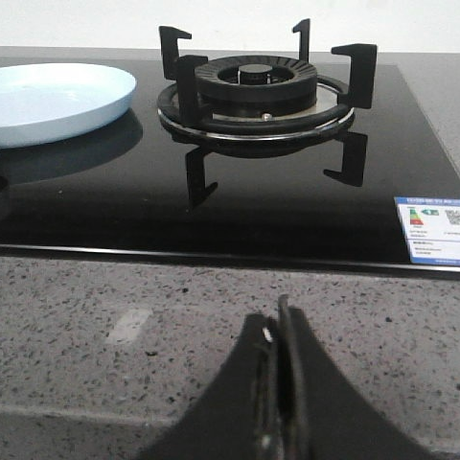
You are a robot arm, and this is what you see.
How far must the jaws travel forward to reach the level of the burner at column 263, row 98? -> 28.8 cm
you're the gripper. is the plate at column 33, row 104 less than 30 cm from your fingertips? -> nope
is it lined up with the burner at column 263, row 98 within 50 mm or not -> yep
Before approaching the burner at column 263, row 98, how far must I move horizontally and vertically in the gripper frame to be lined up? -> 0.9 cm to the left, 2.9 cm up
